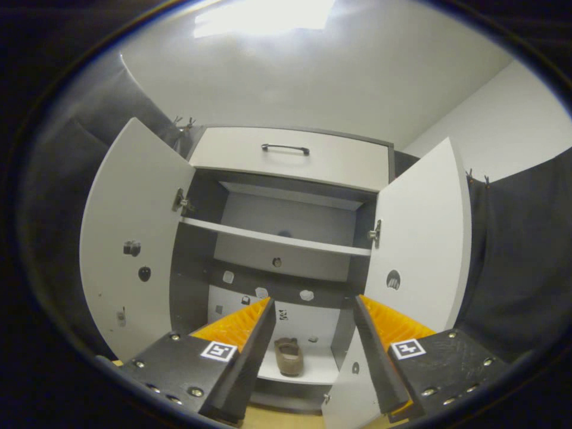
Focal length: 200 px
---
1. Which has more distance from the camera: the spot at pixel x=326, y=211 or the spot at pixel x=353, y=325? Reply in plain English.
From the camera's viewpoint, the farther of the spot at pixel x=353, y=325 and the spot at pixel x=326, y=211 is the spot at pixel x=326, y=211.
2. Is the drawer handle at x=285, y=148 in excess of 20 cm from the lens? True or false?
True
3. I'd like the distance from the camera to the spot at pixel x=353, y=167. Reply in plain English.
Measured from the camera, the spot at pixel x=353, y=167 is 42.0 cm away.
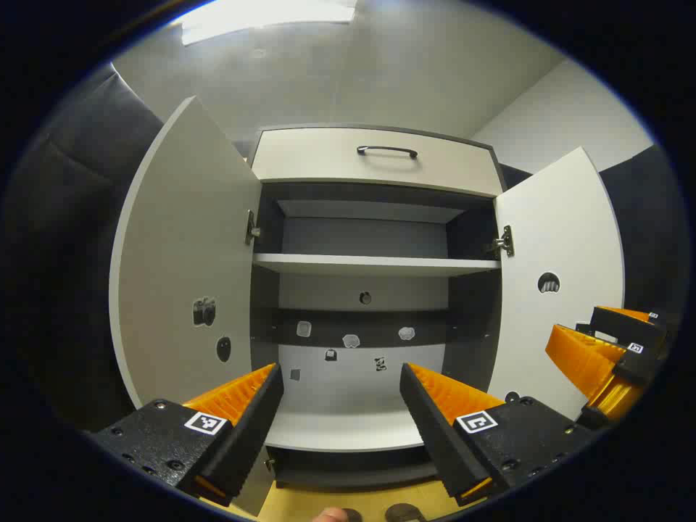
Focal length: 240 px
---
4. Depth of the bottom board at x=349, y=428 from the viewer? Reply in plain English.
From the viewpoint of this photo, the bottom board at x=349, y=428 is 50.7 cm away.
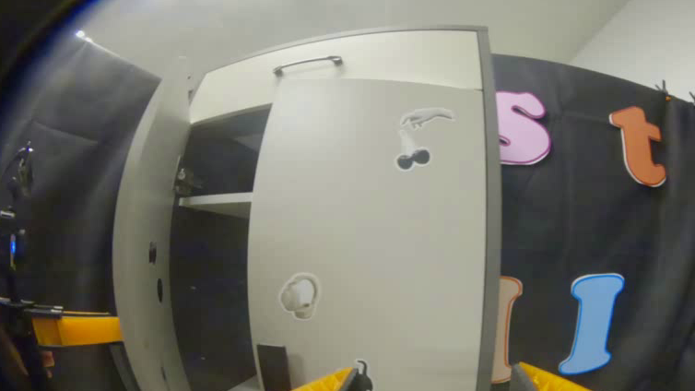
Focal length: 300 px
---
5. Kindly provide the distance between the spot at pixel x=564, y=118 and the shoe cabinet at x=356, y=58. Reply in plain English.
Measured point to point, the spot at pixel x=564, y=118 and the shoe cabinet at x=356, y=58 are 54.1 cm apart.
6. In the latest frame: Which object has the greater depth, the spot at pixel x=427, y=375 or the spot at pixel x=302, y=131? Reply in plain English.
Of the spot at pixel x=427, y=375 and the spot at pixel x=302, y=131, the one sitting further away is the spot at pixel x=302, y=131.
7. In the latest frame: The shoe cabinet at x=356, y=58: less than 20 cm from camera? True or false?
False
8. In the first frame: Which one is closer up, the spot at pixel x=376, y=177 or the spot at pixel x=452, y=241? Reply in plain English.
Between the spot at pixel x=452, y=241 and the spot at pixel x=376, y=177, the nearer to the camera turns out to be the spot at pixel x=452, y=241.
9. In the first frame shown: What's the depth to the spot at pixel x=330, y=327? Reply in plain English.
Judging by eye, the spot at pixel x=330, y=327 is 57.0 cm from the camera.
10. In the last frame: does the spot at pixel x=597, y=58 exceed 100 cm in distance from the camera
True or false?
True
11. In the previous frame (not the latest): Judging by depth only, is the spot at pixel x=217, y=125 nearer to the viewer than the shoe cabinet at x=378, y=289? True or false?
True
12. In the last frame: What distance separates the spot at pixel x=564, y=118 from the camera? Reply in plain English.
Along the camera's viewing axis, the spot at pixel x=564, y=118 is 57.8 cm out.
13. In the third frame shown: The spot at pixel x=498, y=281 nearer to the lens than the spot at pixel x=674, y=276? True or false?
True
